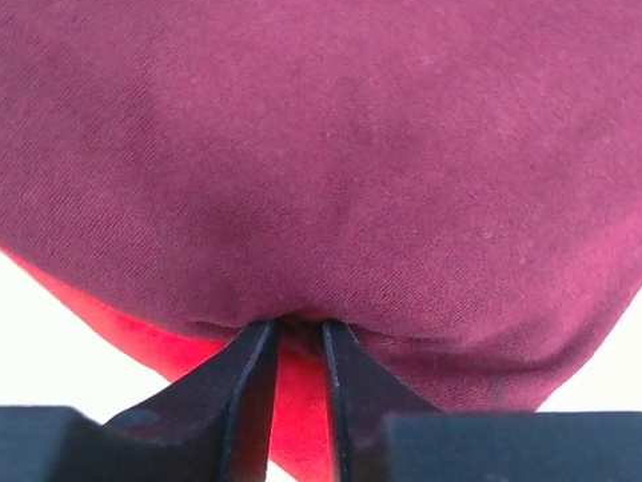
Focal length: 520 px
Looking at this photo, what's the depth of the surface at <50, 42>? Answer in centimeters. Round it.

12

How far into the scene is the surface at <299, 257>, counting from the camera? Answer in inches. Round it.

5

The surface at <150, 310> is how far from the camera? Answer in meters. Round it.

0.13

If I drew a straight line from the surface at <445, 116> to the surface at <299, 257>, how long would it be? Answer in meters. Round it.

0.05

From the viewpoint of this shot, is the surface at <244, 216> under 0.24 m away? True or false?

true

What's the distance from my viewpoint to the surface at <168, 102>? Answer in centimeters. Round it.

12

